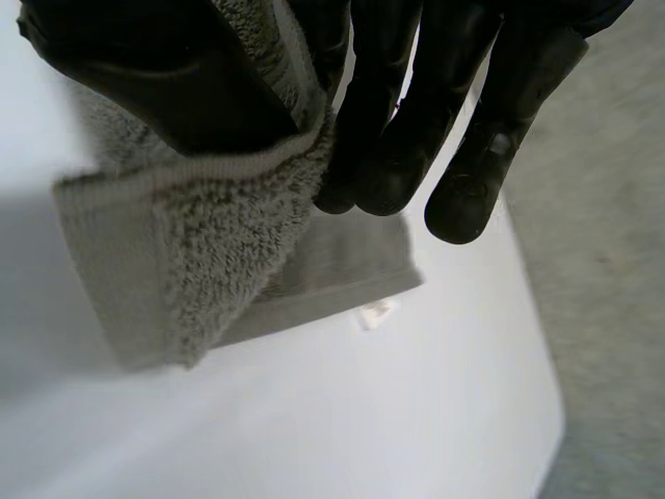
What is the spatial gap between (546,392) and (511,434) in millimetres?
153

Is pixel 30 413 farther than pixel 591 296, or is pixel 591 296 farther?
pixel 591 296

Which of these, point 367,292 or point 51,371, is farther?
point 367,292

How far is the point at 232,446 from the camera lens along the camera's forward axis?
22.0 centimetres

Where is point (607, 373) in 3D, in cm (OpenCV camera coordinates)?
(40.4, 18.5, 58.8)

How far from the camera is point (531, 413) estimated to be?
0.528 metres

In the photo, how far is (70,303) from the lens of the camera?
18.1 cm

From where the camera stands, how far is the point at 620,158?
537mm

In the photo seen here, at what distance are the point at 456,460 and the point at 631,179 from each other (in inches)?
16.94

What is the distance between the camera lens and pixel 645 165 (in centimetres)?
52.2

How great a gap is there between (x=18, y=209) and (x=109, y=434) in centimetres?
10.6

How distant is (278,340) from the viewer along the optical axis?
258 mm

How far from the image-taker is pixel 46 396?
0.167 metres

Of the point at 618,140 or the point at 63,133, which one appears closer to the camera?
the point at 63,133

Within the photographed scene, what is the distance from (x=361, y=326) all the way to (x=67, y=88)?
9.41 inches

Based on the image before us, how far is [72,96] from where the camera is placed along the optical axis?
20.1 centimetres

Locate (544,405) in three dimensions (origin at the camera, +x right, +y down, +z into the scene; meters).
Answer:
(0.306, 0.226, 0.574)

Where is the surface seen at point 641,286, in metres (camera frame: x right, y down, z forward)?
(0.421, 0.054, 0.546)

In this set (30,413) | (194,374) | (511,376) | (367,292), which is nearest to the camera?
(30,413)

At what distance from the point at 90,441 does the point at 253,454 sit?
0.283 ft

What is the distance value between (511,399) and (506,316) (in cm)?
10.4

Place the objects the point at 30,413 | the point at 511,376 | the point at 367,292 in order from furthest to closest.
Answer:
the point at 511,376, the point at 367,292, the point at 30,413

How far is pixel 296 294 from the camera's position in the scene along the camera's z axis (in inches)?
10.87
